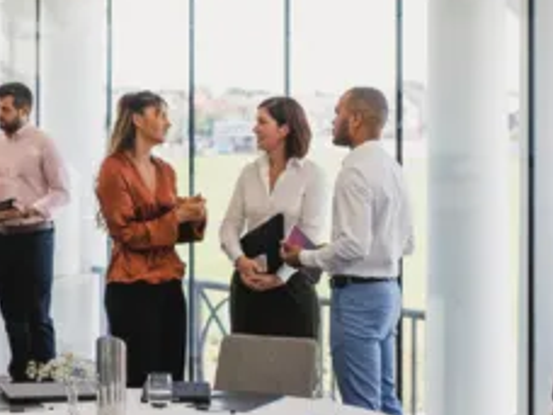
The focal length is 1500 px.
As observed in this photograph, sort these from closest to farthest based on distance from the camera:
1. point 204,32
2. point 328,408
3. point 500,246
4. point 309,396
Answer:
point 328,408 → point 309,396 → point 500,246 → point 204,32

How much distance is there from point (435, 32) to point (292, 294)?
2.27 m

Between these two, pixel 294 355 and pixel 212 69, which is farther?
pixel 212 69

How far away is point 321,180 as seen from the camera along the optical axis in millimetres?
6503

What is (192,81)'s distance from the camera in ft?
33.1

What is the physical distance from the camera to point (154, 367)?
21.3 ft

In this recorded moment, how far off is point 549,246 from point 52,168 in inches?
111

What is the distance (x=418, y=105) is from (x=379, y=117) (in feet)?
6.82

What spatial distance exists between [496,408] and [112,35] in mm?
4266

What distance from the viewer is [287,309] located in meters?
6.46

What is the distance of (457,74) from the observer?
26.4ft

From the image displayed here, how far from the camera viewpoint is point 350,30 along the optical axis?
28.9ft

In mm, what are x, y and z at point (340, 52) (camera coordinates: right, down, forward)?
(381, -919, 8886)

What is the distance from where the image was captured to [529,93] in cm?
773

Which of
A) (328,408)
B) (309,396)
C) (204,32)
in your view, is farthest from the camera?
(204,32)

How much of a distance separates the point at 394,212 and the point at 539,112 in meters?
1.60

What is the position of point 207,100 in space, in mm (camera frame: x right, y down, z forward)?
(-462, -713, 10031)

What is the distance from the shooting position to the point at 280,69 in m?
9.39

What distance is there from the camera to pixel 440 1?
8077 millimetres

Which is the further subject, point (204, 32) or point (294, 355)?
point (204, 32)

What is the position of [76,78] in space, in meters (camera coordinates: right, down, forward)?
(-1.47, -0.94, 10.99)

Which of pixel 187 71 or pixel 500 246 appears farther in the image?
pixel 187 71

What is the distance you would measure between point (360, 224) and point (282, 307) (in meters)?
0.51
